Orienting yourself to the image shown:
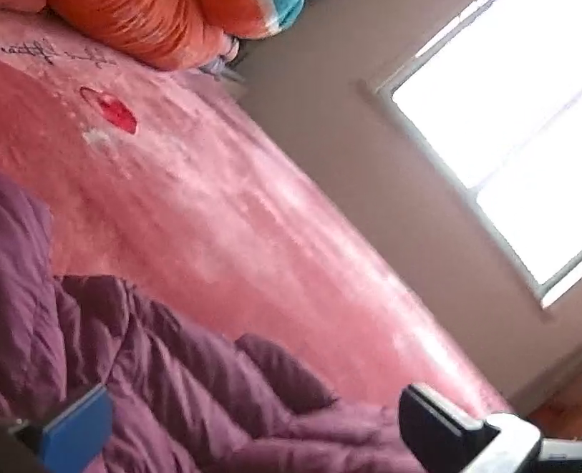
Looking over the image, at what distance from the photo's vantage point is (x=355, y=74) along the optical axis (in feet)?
7.913

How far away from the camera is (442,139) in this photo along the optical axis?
2.443 metres

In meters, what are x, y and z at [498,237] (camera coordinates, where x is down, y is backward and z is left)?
(-0.005, -2.391, -0.981)

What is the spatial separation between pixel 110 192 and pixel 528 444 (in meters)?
0.427

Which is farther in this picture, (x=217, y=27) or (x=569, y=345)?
(x=569, y=345)

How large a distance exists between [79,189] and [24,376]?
0.267 meters

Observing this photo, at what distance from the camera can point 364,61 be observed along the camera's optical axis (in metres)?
2.399

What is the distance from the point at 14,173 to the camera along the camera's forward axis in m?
0.354

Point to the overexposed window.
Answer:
(540, 124)

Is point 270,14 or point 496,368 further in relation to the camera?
point 496,368

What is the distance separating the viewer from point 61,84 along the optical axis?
1.715 ft

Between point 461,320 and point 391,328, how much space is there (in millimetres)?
1669

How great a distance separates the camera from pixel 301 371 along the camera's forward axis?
0.367 meters

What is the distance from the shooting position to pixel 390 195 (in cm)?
245.2

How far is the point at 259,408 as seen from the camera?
0.300 m

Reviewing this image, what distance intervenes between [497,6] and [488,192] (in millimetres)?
930

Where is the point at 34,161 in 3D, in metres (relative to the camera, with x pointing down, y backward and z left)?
(-0.062, -0.385, 0.202)

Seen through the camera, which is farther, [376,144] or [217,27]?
[376,144]
